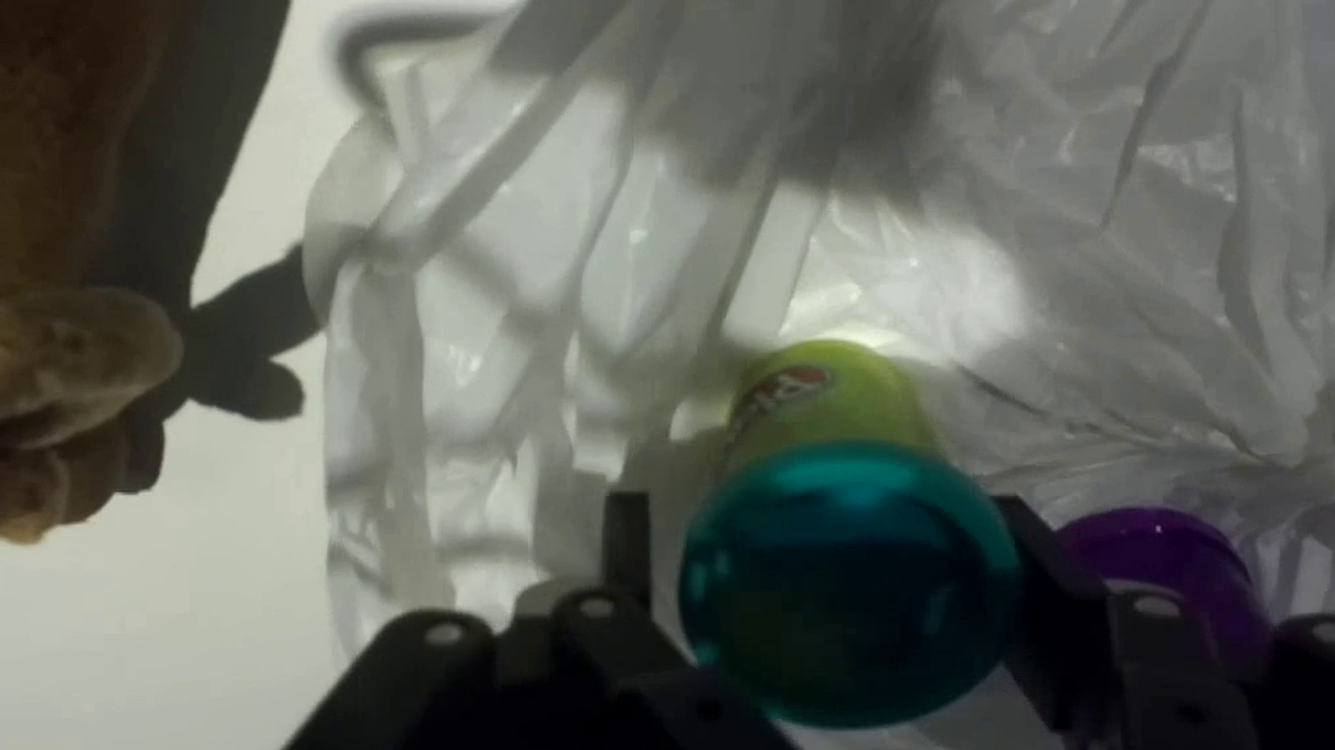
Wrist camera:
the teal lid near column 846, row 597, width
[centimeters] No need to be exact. 5 centimeters
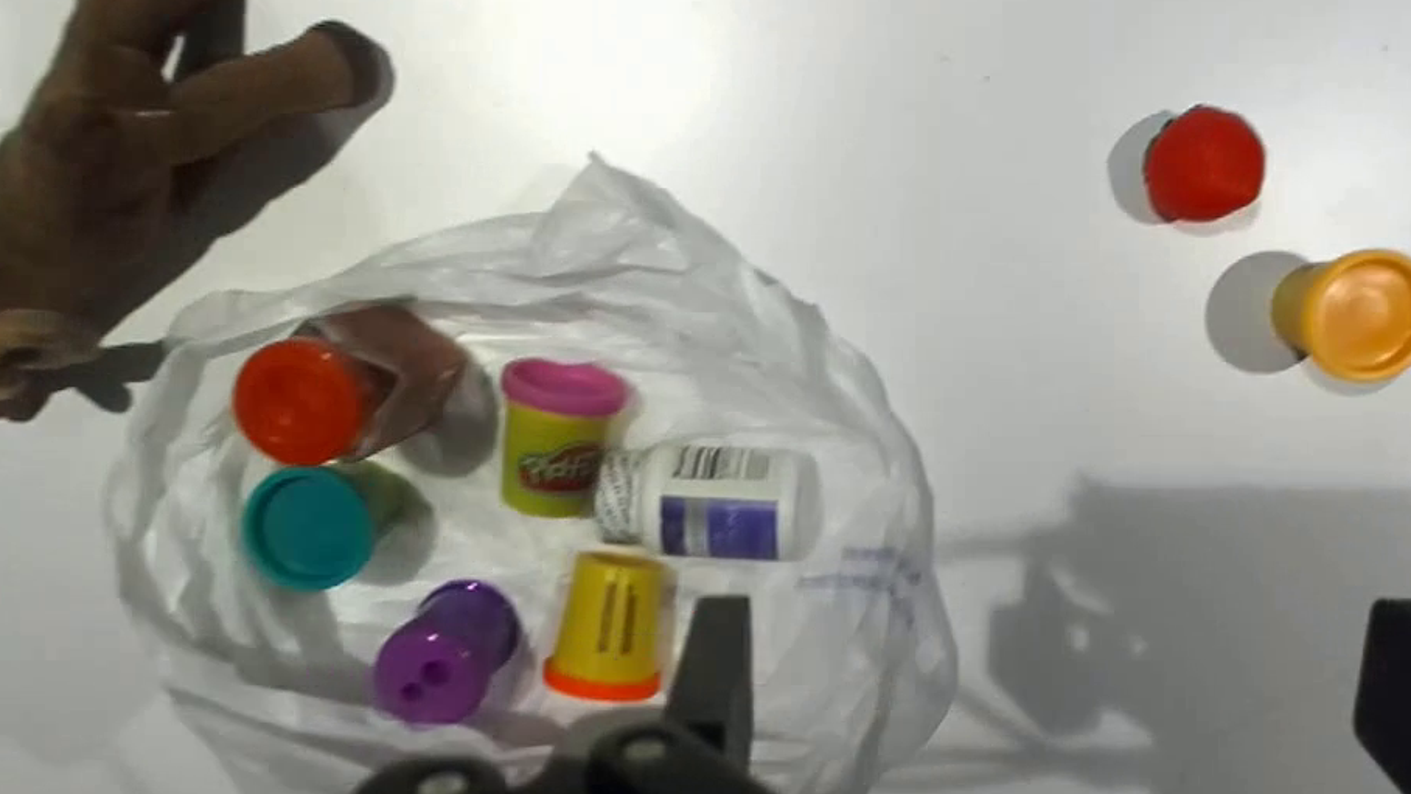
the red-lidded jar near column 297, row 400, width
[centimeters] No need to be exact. 5 centimeters
